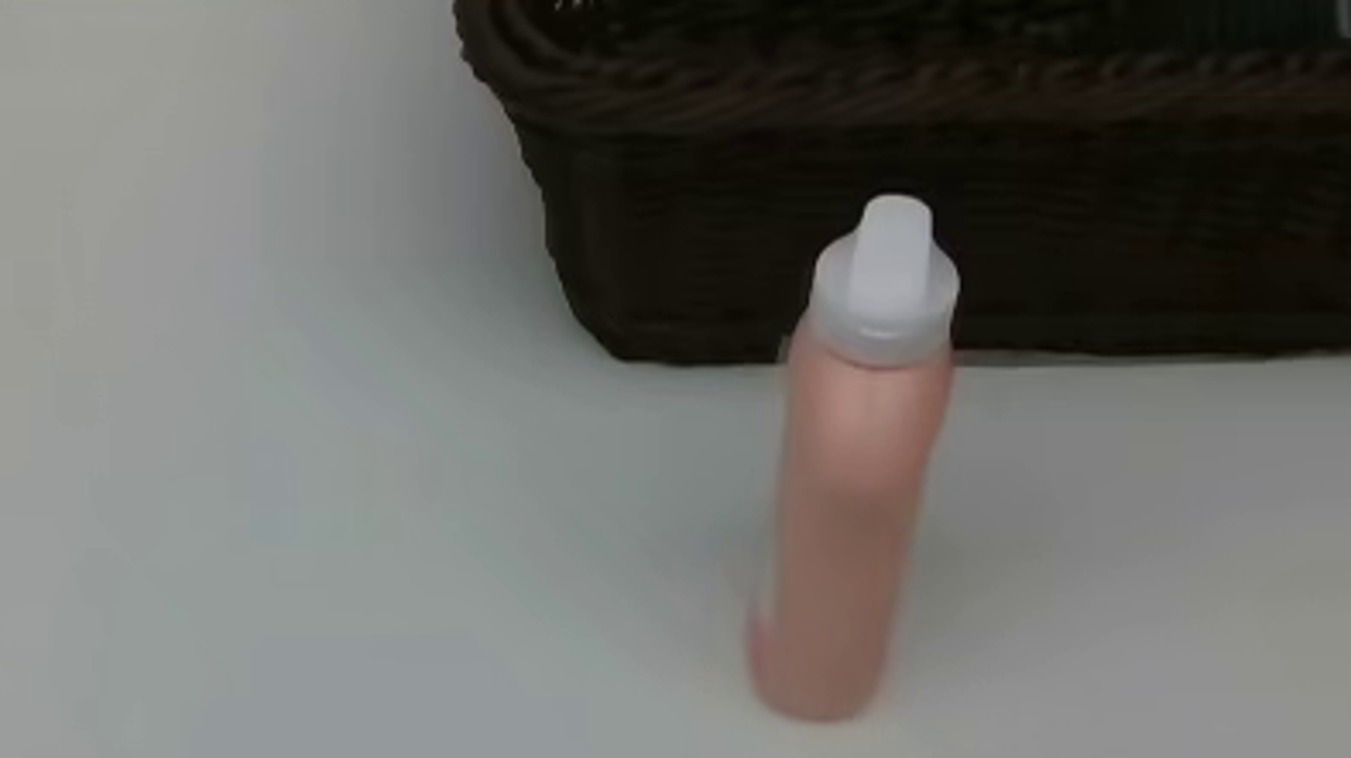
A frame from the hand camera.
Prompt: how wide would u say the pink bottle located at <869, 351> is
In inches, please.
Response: Approximately 1.1 inches

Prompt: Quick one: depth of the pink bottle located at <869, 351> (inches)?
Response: Approximately 15.5 inches

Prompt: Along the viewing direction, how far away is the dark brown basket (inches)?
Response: Approximately 24.5 inches

